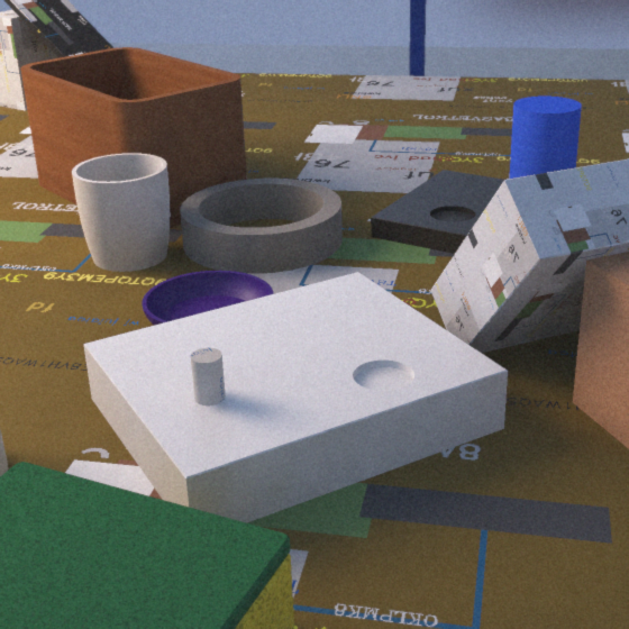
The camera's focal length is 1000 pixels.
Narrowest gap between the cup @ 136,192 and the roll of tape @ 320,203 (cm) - 0.7 cm
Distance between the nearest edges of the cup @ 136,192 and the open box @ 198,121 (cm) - 1.1 cm
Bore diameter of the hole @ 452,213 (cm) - 2.8 cm
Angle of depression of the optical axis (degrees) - 27 deg
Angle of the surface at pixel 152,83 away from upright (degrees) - 0 deg
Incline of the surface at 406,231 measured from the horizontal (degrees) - 90 deg
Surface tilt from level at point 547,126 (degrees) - 90 deg
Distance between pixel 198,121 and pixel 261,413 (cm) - 29.7 cm
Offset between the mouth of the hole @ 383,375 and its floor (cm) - 0.3 cm
